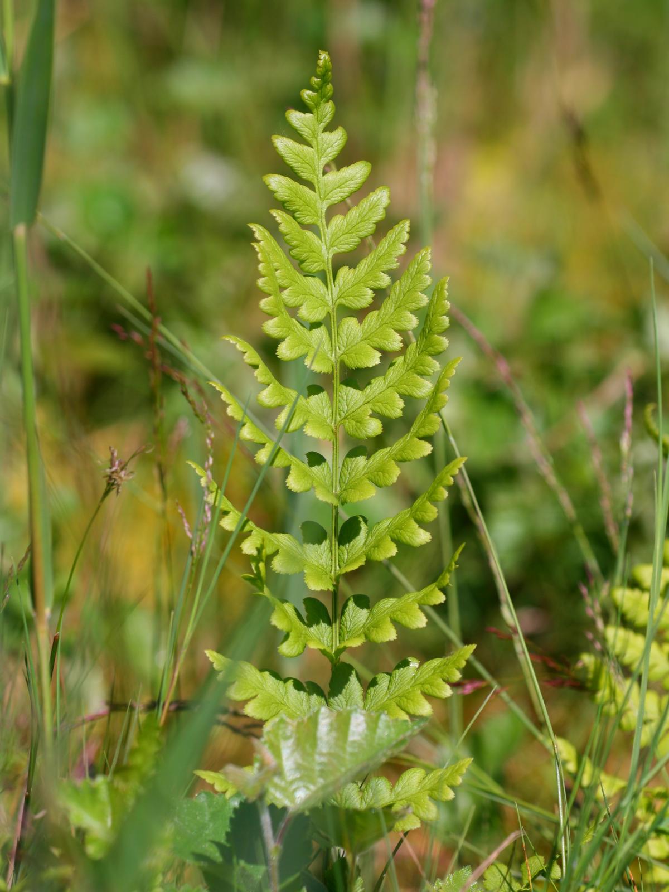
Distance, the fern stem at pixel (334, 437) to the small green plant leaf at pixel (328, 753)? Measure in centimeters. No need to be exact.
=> About 13 cm apart.
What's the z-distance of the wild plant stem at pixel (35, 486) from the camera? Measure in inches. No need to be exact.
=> Maybe 18 in.
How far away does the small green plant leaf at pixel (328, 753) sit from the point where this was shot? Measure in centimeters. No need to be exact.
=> I'd estimate 46 cm.
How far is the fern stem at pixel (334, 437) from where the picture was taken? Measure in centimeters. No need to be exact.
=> Roughly 52 cm.
